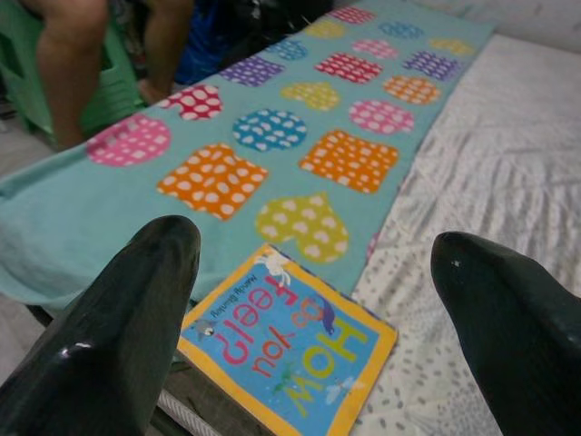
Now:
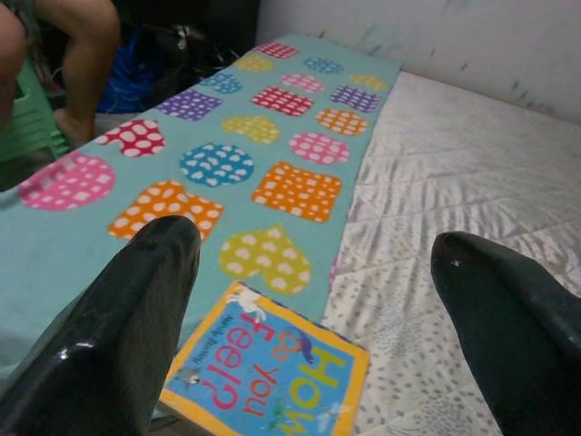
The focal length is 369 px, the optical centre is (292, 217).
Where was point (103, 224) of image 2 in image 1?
[153, 181]
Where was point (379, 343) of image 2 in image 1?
[412, 325]
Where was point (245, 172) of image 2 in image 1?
[297, 138]
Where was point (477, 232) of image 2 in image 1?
[556, 217]
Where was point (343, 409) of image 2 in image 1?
[357, 385]
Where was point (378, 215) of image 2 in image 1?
[435, 191]
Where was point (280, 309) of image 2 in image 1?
[308, 276]
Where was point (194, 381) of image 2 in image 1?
[209, 332]
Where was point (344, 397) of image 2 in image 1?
[360, 373]
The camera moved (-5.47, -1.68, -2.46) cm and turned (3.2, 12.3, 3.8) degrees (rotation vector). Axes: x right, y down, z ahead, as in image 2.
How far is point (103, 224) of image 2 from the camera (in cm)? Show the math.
In image 1: (153, 181)
Lens distortion: small
Corrected for the turn = (153, 181) rotated by (-3.2, -12.3, -3.8) degrees = (52, 212)
Parallax in x = 52 - 103 = -51 px
Pixels from centre = 52 - 292 = -240 px
Depth = (focal length * move right - pixels from centre * move ahead) / parallax = (369 * (-5.47) - (-240) * (-2.46)) / (-51) = (-2018.43 - 590.4) / (-51) = -2608.83 / (-51) = 51.2 cm
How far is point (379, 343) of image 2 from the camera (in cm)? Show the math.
In image 1: (412, 325)
Lens distortion: small
Corrected for the turn = (412, 325) rotated by (-3.2, -12.3, -3.8) degrees = (337, 337)
Parallax in x = 337 - 379 = -42 px
Pixels from centre = 337 - 292 = 45 px
Depth = (focal length * move right - pixels from centre * move ahead) / parallax = (369 * (-5.47) - 45 * (-2.46)) / (-42) = (-2018.43 - (-110.7)) / (-42) = -1907.73 / (-42) = 45.4 cm
